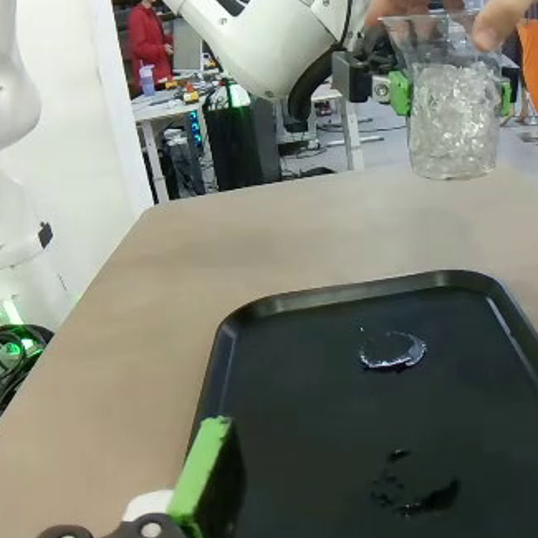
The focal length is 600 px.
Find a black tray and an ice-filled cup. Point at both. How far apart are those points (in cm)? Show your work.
Black tray: pixel (323, 419), depth ≈ 40.0 cm
Ice-filled cup: pixel (456, 78), depth ≈ 35.7 cm
Offset in the image plane ≈ 23.7 cm
Depth offset = 40.0 − 35.7 = 4.3 cm
Total distance = √(offset in the image plane² + depth offset²) = √(23.7² + 4.3²) = 24.1 cm
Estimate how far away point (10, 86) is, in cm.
74.5
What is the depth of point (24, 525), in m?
0.328
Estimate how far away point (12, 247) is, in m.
0.766
